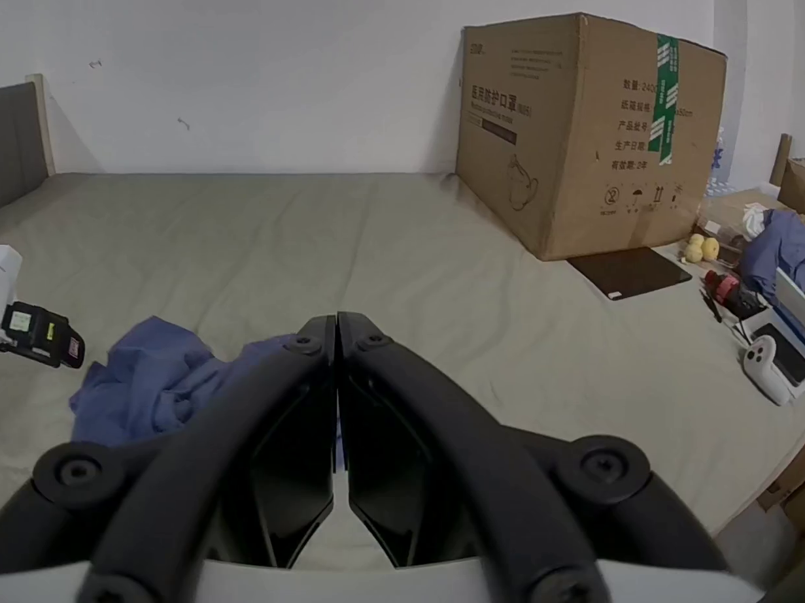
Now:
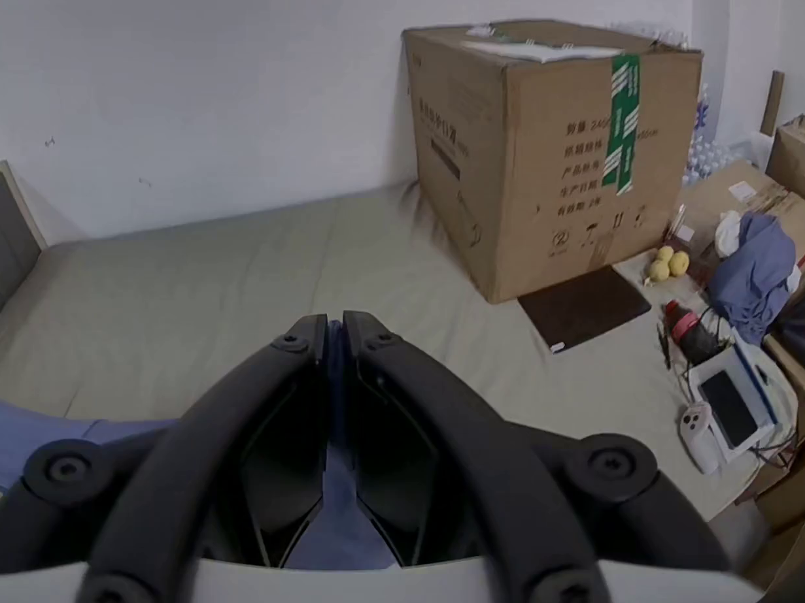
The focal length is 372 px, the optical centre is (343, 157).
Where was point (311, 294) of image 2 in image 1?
[360, 237]
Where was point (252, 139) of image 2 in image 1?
[310, 98]
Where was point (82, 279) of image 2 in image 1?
[105, 201]
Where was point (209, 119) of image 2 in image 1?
[273, 71]
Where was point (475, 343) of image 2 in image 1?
[530, 289]
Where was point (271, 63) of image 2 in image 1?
[344, 28]
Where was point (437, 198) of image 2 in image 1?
[479, 180]
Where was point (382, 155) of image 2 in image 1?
[430, 136]
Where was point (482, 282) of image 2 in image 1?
[532, 241]
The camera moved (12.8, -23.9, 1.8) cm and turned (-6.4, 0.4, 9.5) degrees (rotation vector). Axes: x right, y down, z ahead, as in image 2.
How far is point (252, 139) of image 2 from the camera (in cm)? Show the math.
Same point in image 1: (310, 98)
Lens distortion: small
With the camera's turn undone = (310, 98) rotated by (6.4, -0.4, -9.5) degrees = (294, 61)
Shift in y = 61 - 139 = -78 px
Pixels from centre = 61 - 157 = -96 px
Depth = (focal length * move down - pixels from centre * move ahead) / shift = (372 * (-23.9) - (-96) * 1.8) / (-78) = (-8890.8 - (-172.8)) / (-78) = -8718 / (-78) = 111.8 cm
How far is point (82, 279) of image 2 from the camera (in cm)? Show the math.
Same point in image 1: (105, 201)
Lens distortion: too large to triangulate
Depth ≈ 91.6 cm
